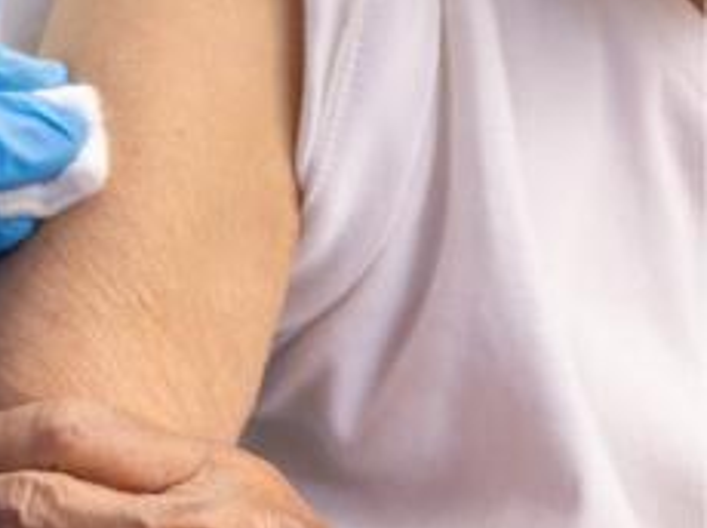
1. How far away does the point at <604, 409> sit from the point where this was shot?
92.5 cm
2. depth of the white cotton pad
87.0 cm
3. Could you tell me how far apart the white cotton pad at pixel <69, 176> and the point at <604, 409> really are?
18.3 cm
4. What distance is the point at <93, 283> from the camera at?
86.1 cm
5. What's the distance from my viewpoint to the point at <530, 379>?
92.0 cm
